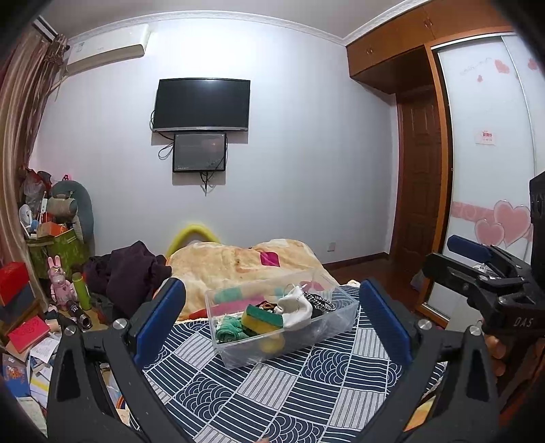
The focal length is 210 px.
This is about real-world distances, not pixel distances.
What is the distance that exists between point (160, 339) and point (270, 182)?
1669 millimetres

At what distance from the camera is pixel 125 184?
131.6cm

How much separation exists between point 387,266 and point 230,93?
7.761ft

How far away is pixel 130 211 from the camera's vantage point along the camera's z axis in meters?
1.372

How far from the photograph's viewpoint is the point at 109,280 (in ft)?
1.923

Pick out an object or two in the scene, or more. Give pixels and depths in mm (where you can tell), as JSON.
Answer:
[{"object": "blue-and-white patterned bedspread", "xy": [290, 392], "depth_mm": 237}, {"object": "clear plastic bin", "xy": [306, 334]}, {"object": "TV", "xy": [203, 104], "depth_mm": 1332}, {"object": "white sock", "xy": [296, 308], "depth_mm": 335}, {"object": "green-and-yellow sponge", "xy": [262, 319], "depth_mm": 302}, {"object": "beige blanket", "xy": [238, 262], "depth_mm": 861}]

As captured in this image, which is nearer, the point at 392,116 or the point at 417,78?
the point at 417,78

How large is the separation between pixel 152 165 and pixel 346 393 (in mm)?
1685

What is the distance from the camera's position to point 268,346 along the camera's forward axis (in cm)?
29.0

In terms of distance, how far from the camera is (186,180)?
58.40 inches

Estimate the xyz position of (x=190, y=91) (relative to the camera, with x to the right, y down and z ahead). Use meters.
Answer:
(-0.624, -0.976, 1.274)

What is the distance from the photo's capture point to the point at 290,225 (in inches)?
72.98

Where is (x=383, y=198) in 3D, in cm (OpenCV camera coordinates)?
(127.9, -25.5, 219.0)

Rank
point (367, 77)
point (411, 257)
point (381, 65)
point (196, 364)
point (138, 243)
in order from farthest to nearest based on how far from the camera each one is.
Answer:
point (411, 257)
point (367, 77)
point (381, 65)
point (138, 243)
point (196, 364)

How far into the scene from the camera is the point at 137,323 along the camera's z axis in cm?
7.4

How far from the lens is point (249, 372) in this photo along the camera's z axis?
0.912ft

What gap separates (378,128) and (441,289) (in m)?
1.785

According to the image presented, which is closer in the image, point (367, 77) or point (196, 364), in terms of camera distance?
point (196, 364)
